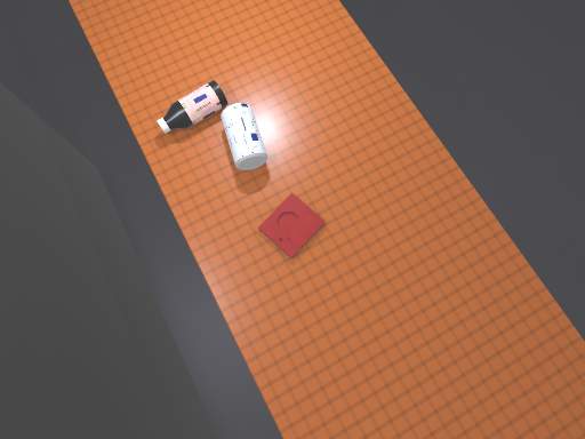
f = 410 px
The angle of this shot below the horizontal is 74°.
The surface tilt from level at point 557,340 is 0°.
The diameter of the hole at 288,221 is 1.7 inches.
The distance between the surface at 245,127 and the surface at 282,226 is 8.1 inches.
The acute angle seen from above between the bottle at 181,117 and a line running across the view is 35°.
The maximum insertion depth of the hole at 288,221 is 0.2 inches.
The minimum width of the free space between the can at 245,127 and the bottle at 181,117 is 0.9 inches.
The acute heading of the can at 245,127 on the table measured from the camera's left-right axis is 72°.
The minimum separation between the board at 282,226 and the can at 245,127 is 3.2 inches.
